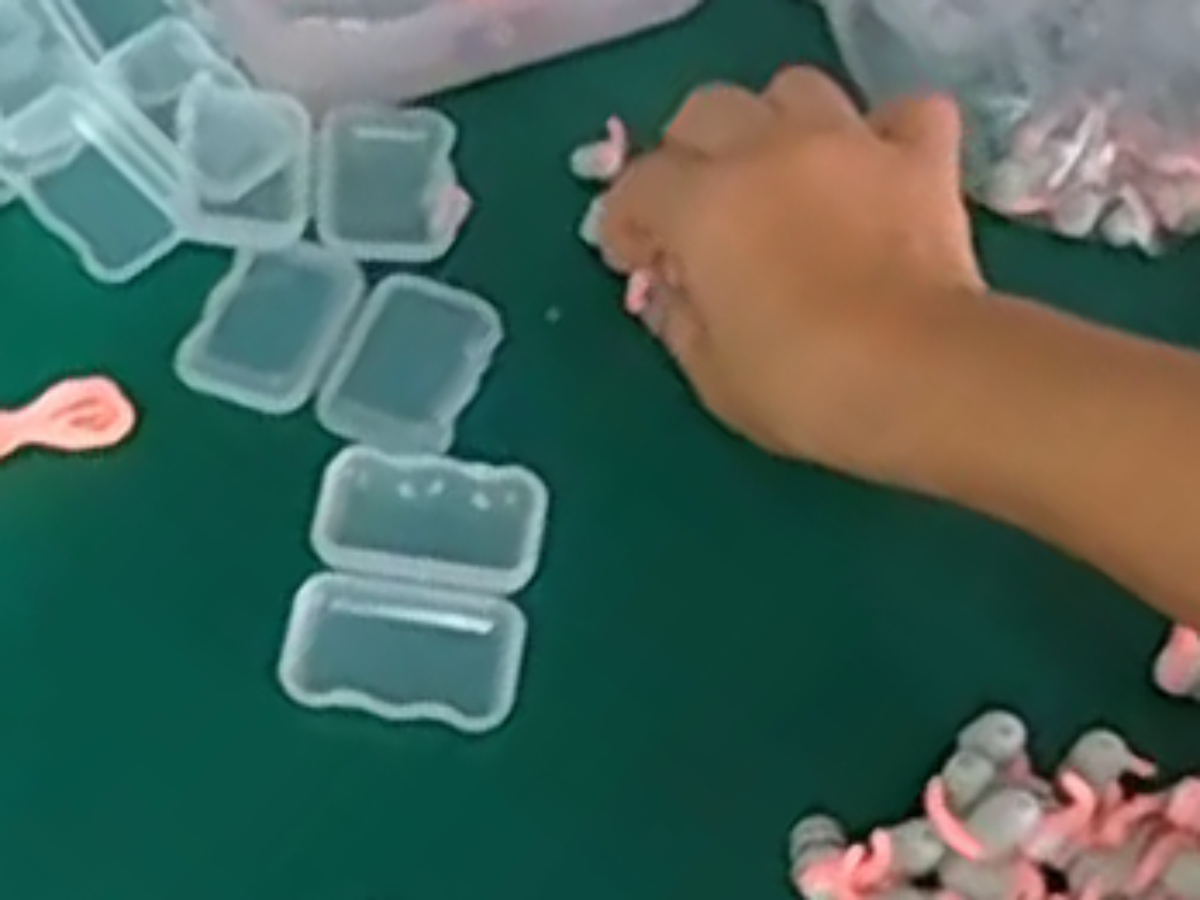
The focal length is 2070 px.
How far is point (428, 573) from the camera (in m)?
0.518
